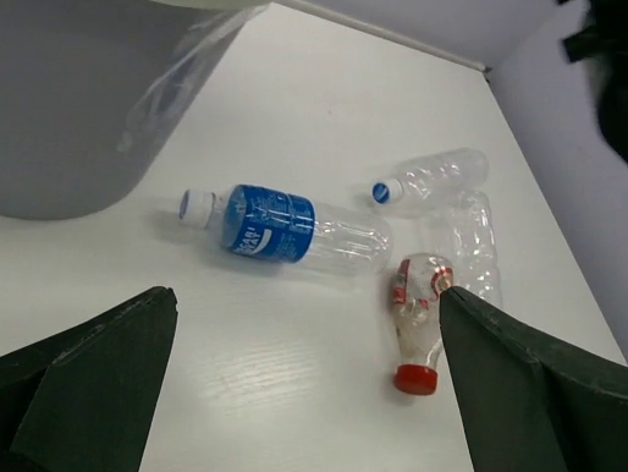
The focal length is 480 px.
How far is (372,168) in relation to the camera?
2.011ft

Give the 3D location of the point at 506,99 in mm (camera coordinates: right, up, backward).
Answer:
(406, 287, -993)

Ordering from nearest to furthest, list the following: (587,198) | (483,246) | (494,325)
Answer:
(494,325), (483,246), (587,198)

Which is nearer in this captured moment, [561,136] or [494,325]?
[494,325]

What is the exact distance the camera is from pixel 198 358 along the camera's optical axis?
1.266ft

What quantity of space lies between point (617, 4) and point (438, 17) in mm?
778

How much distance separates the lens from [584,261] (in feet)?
2.784

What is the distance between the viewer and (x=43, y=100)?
0.829ft

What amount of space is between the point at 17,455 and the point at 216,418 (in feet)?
1.043

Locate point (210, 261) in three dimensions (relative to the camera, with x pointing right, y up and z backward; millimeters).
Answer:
(-92, -23, -431)

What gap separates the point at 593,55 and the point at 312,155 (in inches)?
15.89

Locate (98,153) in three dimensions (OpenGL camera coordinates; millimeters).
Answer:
(-139, 53, -310)

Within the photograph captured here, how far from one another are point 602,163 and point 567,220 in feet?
0.388

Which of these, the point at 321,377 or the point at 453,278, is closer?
the point at 321,377

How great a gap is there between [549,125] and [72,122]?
890 mm

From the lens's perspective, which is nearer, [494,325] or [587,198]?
[494,325]

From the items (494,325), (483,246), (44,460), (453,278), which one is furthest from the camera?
(483,246)

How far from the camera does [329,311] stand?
476mm

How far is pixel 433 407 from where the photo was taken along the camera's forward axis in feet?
1.611

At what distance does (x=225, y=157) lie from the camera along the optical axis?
493mm

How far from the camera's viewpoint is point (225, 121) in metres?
0.514

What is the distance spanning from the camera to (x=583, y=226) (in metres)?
0.853

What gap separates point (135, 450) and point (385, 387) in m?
0.384
